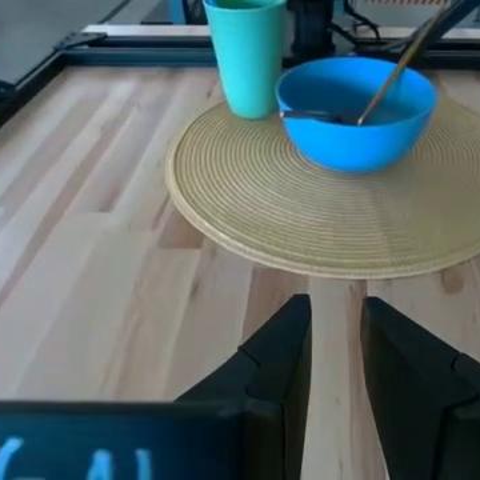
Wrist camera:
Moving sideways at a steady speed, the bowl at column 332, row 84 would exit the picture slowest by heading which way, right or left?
Left.
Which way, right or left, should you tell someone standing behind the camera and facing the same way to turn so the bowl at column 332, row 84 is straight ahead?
Right.
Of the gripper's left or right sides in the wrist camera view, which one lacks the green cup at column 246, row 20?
Right.
